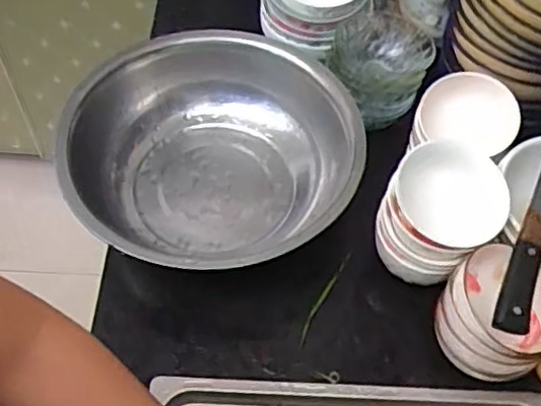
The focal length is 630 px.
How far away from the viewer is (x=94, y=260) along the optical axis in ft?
5.509

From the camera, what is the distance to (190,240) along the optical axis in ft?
2.480

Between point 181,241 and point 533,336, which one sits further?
point 181,241

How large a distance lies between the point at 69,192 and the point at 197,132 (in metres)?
0.238

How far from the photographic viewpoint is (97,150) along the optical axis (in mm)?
726

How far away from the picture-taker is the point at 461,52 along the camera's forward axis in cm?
75.3

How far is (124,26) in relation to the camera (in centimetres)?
120.6

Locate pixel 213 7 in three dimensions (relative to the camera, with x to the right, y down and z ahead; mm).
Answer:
(-102, -349, 1131)

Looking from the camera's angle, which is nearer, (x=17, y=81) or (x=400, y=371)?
(x=400, y=371)

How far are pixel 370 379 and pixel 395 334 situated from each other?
0.058m

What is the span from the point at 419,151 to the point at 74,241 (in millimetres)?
1234

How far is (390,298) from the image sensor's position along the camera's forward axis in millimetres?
757

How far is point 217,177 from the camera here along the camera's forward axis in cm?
79.8

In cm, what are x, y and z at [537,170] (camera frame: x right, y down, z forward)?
(28.6, -3.5, 68.1)

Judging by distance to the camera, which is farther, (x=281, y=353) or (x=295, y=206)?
(x=295, y=206)

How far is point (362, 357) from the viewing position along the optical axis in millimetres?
670

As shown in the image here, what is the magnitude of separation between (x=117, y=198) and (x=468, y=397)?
1.431 feet

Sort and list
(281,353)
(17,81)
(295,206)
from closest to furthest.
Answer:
(281,353)
(295,206)
(17,81)

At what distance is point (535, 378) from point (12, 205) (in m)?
1.386

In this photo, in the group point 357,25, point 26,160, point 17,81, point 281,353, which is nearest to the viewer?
point 281,353

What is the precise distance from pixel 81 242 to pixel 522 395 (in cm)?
127.2

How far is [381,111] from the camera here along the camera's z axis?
31.19 inches

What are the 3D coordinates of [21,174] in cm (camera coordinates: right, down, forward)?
(-64.5, -7.5, 163.8)
